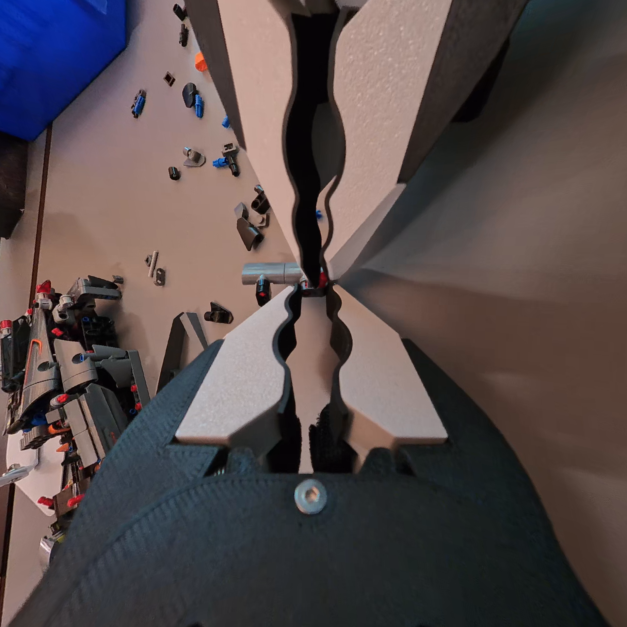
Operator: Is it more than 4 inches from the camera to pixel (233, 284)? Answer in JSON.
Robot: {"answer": true}
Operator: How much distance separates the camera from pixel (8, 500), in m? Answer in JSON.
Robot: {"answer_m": 0.362}
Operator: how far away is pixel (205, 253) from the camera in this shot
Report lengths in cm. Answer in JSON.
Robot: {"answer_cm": 20.7}
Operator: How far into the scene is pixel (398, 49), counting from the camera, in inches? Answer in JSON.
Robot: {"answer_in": 2.4}
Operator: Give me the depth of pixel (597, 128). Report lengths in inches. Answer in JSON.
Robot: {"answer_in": 4.1}
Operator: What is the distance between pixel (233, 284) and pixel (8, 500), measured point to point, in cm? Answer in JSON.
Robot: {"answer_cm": 48.7}
